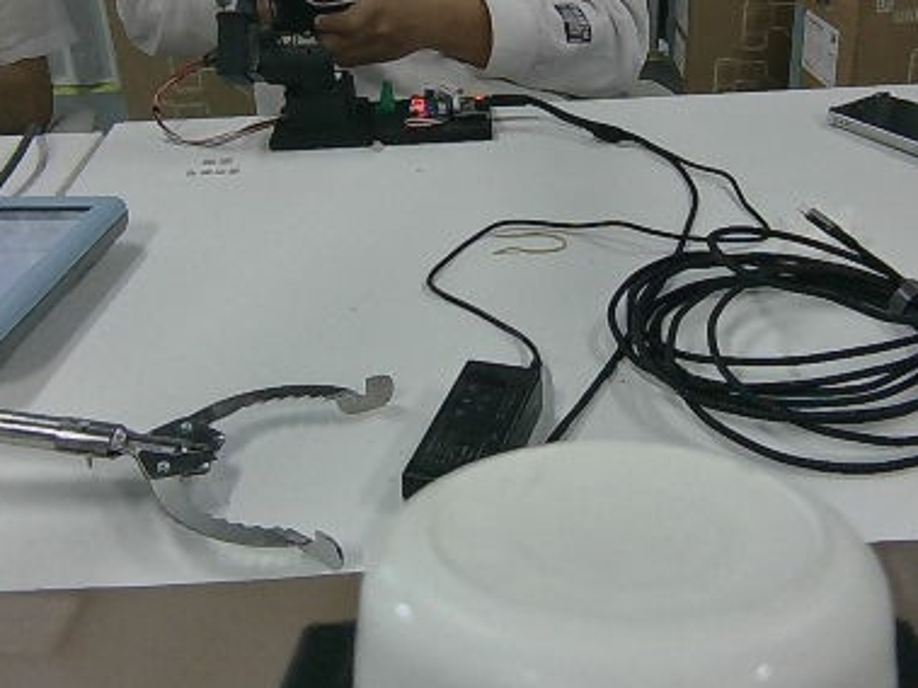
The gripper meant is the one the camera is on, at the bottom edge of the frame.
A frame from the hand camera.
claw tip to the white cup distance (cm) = 6.0
